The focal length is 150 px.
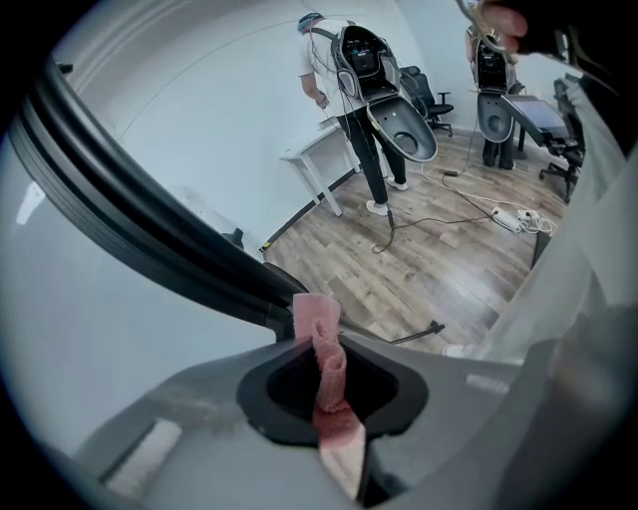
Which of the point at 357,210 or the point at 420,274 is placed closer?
the point at 420,274

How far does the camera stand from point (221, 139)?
121.4 centimetres

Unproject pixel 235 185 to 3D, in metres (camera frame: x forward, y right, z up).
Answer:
(1.540, -1.024, 0.837)

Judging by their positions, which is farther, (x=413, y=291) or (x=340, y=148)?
(x=340, y=148)

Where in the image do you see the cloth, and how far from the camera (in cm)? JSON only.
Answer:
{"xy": [328, 372], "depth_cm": 7.3}

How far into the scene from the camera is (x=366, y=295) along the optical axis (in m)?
0.970

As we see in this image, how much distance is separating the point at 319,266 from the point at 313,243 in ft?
1.080

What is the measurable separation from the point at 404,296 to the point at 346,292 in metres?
0.395

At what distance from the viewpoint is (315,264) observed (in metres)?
1.382

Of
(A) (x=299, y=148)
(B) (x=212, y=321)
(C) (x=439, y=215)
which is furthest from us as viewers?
(A) (x=299, y=148)

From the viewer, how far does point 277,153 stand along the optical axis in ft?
5.107

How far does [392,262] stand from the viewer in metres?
1.000

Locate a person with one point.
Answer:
(344, 111)

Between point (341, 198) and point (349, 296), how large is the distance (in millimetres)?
1239

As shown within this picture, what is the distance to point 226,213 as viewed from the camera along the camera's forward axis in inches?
64.55

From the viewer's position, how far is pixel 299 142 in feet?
4.956

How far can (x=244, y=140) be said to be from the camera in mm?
1330

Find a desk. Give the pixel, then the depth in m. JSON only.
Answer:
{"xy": [311, 145], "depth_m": 1.263}

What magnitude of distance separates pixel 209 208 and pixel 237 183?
443mm

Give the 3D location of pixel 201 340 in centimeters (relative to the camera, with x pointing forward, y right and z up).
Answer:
(7.3, -7.6, -5.3)
